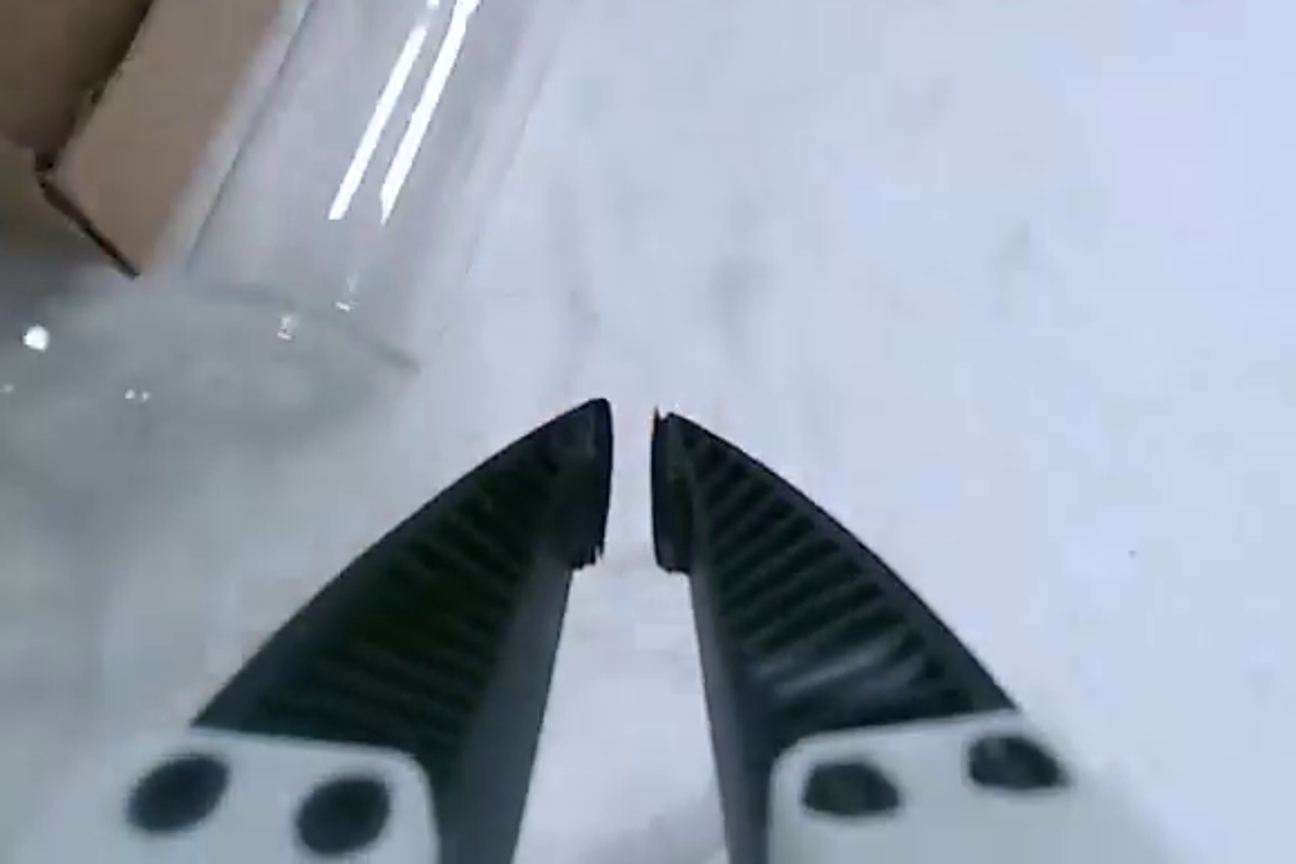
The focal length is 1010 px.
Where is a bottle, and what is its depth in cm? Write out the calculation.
Pixel: (354, 198)
Endpoints: (304, 18), (523, 121)
Apparent size = √((523 - 304)² + (121 - 18)²) = 242 px
True size ≈ 4.8 cm
Distance from the camera = focal length × true size / apparent size = 1010 × 4.8 / 242 = 20.0 cm
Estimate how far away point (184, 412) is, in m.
0.18
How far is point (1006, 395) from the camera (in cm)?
22.8
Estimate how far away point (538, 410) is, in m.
0.20
